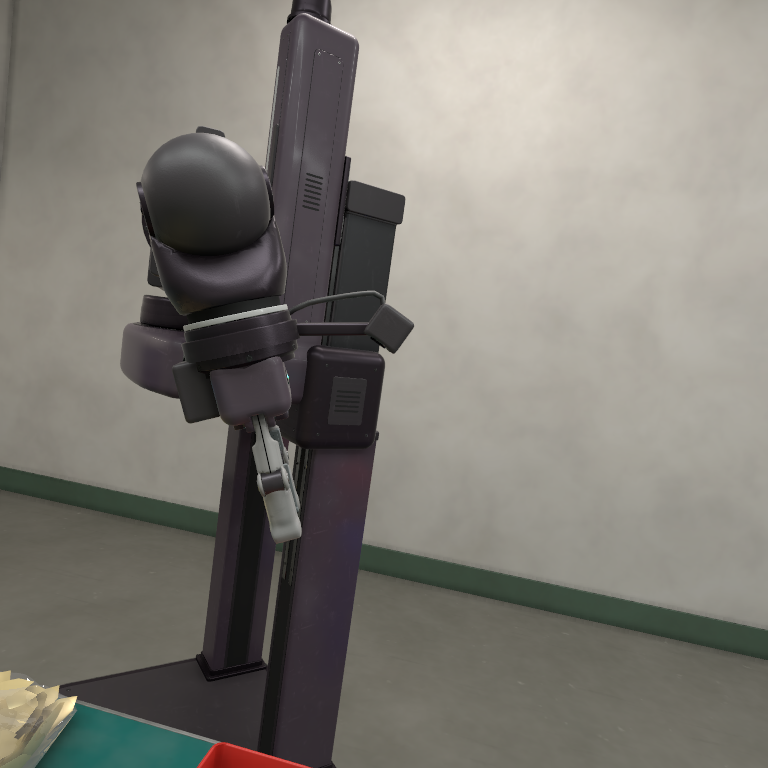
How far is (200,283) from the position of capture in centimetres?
31.8

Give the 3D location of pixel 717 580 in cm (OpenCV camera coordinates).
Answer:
(135.8, 80.0, 234.6)

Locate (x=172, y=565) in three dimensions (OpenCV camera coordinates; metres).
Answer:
(-0.886, 0.760, 2.413)

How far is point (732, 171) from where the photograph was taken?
2239 mm

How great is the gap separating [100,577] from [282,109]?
202.7 centimetres

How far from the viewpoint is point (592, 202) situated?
2.35 metres

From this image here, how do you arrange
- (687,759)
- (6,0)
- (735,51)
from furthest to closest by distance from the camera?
(6,0)
(735,51)
(687,759)

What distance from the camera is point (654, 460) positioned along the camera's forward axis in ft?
7.76

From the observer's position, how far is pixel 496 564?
8.269 feet

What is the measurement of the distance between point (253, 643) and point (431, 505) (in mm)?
1326

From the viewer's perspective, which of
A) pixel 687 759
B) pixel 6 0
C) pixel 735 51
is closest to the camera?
pixel 687 759

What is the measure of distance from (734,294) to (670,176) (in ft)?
1.74

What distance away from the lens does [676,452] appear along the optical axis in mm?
2345

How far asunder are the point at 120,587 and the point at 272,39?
7.835 feet

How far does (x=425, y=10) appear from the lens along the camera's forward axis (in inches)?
95.59

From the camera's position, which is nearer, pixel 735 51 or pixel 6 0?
pixel 735 51

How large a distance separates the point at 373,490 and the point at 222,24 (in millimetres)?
2217

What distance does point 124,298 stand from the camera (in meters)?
2.79

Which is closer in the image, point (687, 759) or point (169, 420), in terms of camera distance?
point (687, 759)

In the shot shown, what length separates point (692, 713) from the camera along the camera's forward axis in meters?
1.88

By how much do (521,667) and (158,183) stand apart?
6.943 ft

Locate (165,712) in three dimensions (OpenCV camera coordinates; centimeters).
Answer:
(-44.3, 66.6, 116.8)

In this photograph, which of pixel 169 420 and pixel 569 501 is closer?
pixel 569 501
